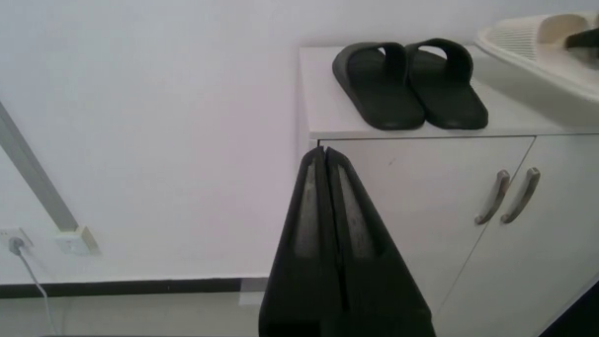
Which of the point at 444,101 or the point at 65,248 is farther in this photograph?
the point at 65,248

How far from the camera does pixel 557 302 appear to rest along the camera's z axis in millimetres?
500

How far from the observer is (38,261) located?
0.694 metres

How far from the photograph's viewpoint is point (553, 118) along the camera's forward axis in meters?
0.308

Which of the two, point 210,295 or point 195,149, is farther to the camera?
point 210,295

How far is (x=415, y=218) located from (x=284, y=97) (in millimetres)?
269

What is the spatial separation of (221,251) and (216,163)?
244 mm

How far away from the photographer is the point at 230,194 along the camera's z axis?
610 mm

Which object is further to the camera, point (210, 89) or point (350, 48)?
point (210, 89)

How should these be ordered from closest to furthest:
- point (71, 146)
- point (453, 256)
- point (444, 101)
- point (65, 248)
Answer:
1. point (444, 101)
2. point (453, 256)
3. point (71, 146)
4. point (65, 248)

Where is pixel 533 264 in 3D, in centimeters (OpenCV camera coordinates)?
(31.5, 12.9, 42.9)

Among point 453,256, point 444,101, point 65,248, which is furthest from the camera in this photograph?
point 65,248

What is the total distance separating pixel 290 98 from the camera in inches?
19.72

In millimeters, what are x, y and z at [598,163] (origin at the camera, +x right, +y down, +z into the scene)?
(305, -5, 326)

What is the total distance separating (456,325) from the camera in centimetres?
53.6

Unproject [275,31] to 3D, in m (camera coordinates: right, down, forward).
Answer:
(-0.035, -0.190, 0.446)

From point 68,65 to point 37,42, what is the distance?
0.140ft

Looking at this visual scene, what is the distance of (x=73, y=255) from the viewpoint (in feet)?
2.262

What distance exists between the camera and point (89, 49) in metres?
0.440

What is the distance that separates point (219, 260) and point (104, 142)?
35.4cm

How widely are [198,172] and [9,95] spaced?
294 mm

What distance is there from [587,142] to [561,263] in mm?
214

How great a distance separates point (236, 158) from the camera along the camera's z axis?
1.846 ft
